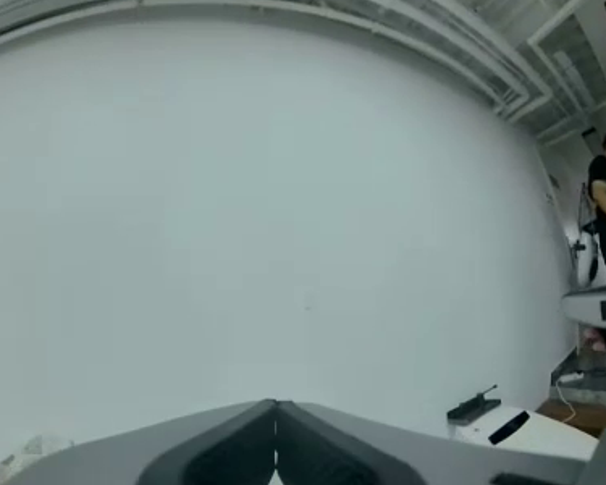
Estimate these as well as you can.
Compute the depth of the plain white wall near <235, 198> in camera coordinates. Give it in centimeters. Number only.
75.5
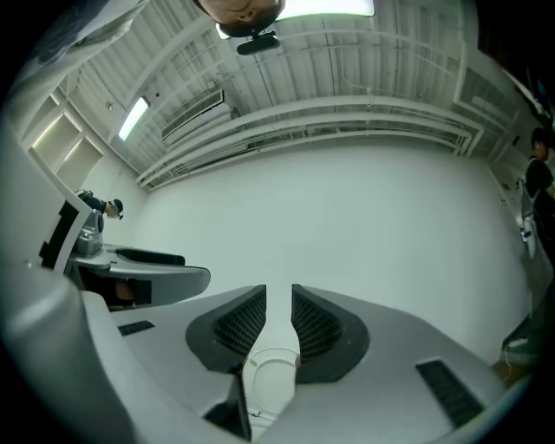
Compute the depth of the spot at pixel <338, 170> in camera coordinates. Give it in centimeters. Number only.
110.1
